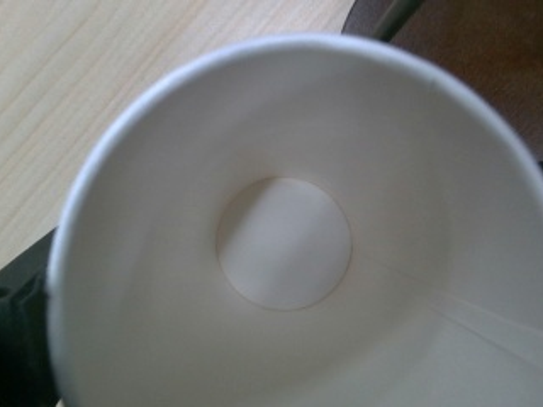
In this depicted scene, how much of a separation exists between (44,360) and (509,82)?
185mm

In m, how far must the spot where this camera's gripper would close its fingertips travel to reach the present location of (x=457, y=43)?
0.115

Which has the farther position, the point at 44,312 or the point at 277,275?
the point at 277,275

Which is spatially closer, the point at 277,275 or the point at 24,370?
the point at 24,370

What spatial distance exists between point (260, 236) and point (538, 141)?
0.403 ft

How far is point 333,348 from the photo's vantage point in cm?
12.1

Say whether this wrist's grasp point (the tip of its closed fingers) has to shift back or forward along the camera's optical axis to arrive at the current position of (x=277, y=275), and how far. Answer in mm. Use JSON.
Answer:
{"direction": "forward", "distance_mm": 56}

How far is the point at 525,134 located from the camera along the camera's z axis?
0.159 meters

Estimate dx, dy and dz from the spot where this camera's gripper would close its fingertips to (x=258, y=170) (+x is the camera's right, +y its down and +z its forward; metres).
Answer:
(-0.006, -0.021, 0.031)

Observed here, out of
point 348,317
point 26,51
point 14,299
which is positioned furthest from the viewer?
point 26,51

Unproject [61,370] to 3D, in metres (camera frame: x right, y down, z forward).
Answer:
(-0.036, 0.029, 0.061)

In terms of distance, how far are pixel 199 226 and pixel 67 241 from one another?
6.7 cm

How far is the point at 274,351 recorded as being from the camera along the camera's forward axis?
12.8 cm

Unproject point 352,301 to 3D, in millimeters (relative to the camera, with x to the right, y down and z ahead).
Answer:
(30, 37, 142)

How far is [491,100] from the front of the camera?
15.9 cm

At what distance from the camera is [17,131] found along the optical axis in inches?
6.54

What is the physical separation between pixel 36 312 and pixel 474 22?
0.184 meters

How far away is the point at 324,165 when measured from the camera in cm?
13.1

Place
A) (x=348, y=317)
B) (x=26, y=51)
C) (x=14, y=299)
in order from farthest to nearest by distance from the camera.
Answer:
(x=26, y=51)
(x=348, y=317)
(x=14, y=299)

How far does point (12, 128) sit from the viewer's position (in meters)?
0.166

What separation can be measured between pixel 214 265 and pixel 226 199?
30mm

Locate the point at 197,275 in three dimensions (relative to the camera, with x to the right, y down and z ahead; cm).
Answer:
(-2.7, 2.6, 13.3)

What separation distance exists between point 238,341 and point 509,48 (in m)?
0.160

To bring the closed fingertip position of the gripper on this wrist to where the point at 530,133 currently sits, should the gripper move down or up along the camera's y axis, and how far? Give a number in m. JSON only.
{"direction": "up", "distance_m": 0.037}

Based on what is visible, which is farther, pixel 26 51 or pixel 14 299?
pixel 26 51

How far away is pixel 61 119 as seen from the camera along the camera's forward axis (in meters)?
0.166

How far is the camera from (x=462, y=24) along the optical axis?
0.518ft
